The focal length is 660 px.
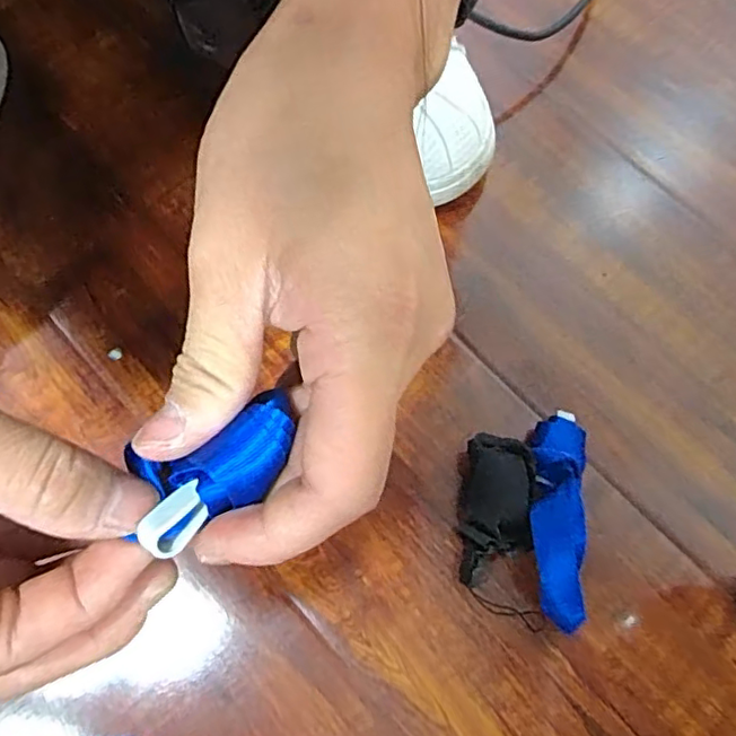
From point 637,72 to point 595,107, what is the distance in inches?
1.51

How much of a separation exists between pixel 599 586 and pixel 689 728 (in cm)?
6.9

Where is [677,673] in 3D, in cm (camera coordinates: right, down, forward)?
(13.9, 13.7, 29.4)

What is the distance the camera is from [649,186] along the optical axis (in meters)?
0.373

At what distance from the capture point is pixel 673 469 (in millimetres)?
321

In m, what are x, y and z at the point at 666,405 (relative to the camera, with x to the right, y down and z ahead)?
(0.151, 0.019, 0.331)

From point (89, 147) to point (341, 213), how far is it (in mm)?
307

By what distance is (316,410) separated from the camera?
0.440 ft

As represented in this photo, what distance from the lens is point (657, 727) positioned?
0.946 feet

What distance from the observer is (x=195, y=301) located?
150mm

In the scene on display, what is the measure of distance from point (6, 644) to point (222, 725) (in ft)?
0.584

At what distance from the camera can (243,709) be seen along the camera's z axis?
0.950 feet

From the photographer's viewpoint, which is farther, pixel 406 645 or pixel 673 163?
pixel 673 163

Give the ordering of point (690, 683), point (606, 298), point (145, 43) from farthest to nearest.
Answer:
1. point (145, 43)
2. point (606, 298)
3. point (690, 683)

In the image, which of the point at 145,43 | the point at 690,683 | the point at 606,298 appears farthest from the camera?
the point at 145,43

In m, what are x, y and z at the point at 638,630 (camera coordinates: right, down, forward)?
(0.123, 0.119, 0.298)

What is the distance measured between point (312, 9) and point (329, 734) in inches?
10.95

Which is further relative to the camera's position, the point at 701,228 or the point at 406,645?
the point at 701,228

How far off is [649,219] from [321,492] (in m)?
0.304

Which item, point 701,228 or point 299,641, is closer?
point 299,641

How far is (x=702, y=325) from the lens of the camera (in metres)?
0.343

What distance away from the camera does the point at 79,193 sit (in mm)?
372

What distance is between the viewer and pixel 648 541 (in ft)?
1.022
